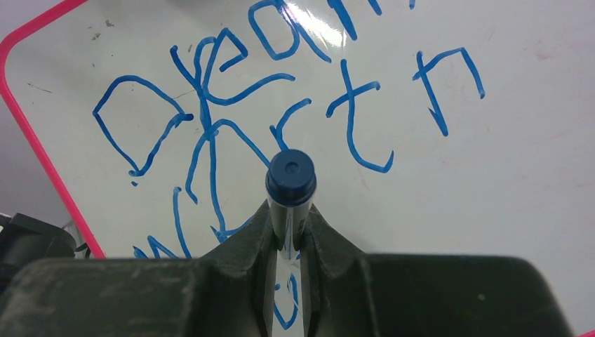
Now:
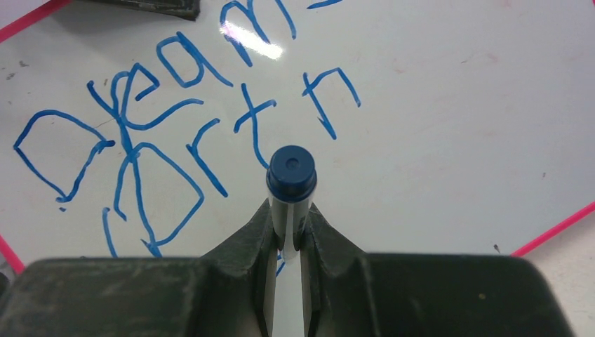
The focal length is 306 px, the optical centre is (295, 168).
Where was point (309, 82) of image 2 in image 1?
[424, 63]
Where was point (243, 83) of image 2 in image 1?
[343, 60]
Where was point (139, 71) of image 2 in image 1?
[226, 38]
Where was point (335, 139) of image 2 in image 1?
[445, 135]
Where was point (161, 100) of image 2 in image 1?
[248, 72]
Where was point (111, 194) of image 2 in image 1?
[184, 173]
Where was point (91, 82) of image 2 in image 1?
[175, 47]
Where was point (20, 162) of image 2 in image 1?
[98, 129]
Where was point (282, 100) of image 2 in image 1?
[387, 83]
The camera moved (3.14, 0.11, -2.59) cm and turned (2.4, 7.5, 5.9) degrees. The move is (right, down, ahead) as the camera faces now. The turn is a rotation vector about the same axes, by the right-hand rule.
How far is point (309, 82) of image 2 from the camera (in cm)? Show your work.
In image 1: (424, 63)
Lens distortion: small
With the camera's turn undone = (424, 63) rotated by (-2.4, -7.5, -5.9) degrees = (368, 71)
Parallax in x = 368 - 309 = 59 px
Pixels from centre = 368 - 295 = 73 px
Depth = (focal length × move right - pixels from centre × move ahead) / parallax = (306 × 3.14 - 73 × (-2.59)) / 59 = (960.84 - (-189.07)) / 59 = 1149.91 / 59 = 19.5 cm
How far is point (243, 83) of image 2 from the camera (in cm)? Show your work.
In image 1: (343, 60)
Lens distortion: small
With the camera's turn undone = (343, 60) rotated by (-2.4, -7.5, -5.9) degrees = (292, 73)
Parallax in x = 292 - 243 = 49 px
Pixels from centre = 292 - 295 = -3 px
Depth = (focal length × move right - pixels from centre × move ahead) / parallax = (306 × 3.14 - (-3) × (-2.59)) / 49 = (960.84 - 7.77) / 49 = 953.07 / 49 = 19.5 cm
